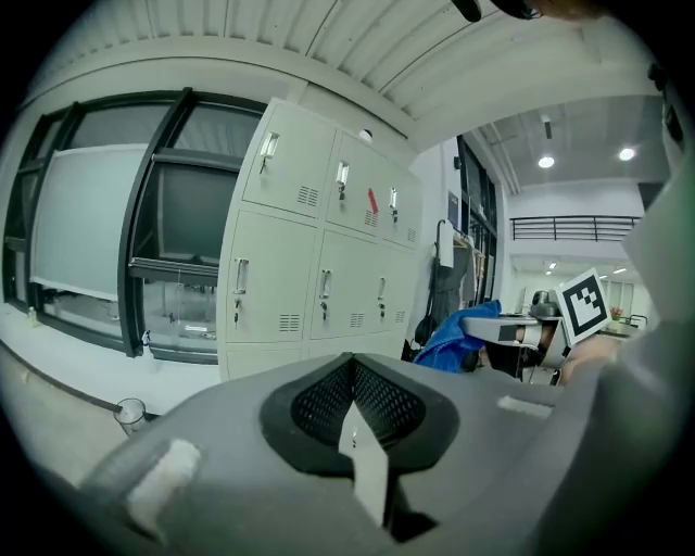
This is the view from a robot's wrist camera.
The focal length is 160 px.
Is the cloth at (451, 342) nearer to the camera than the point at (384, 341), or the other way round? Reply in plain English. It's the cloth at (451, 342).
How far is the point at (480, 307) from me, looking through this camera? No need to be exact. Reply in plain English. Maybe 0.21 m.
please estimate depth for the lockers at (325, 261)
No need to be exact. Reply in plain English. Close to 0.58 m.
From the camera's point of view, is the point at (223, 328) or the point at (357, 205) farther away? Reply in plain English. The point at (357, 205) is further away.
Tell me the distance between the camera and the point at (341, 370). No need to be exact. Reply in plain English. Roughly 0.09 m.
